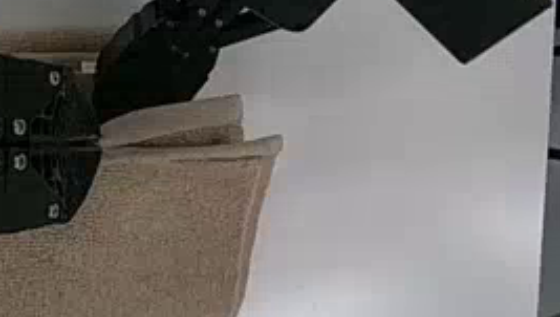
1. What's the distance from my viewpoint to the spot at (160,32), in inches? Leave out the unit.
9.0
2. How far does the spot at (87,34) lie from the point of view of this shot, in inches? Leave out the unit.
11.0
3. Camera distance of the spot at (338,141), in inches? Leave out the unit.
15.6
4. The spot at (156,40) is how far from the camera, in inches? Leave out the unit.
9.1
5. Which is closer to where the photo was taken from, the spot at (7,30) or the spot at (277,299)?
spot at (7,30)
